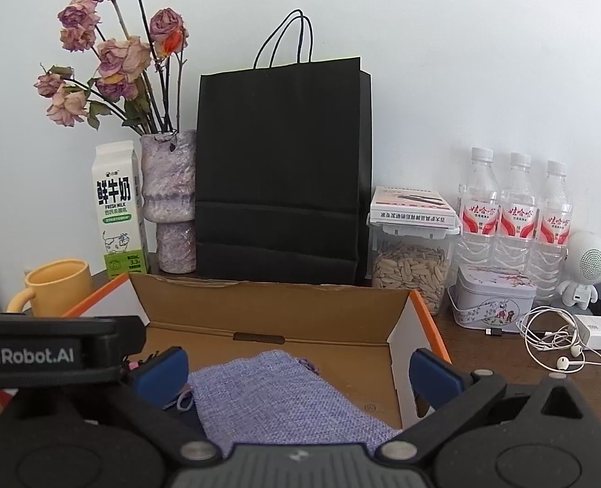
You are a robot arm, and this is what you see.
Is the tin at (495, 297) nearer to the camera than the spot at pixel (306, 48), or the other way round?
the tin at (495, 297)

What distance is the spot at pixel (401, 52) from the camera at? (in centimeters)
45.2 cm

what depth is the spot at pixel (396, 110) at
(in centimeters)
48.0 cm

Is the spot at pixel (261, 430) nearer the camera than the spot at pixel (564, 92), or is it the reverse?
the spot at pixel (261, 430)

Say the depth of the spot at pixel (39, 252). (in centimeters)
91.8 cm

depth of the spot at pixel (500, 28)
(in centimeters)
38.5 cm

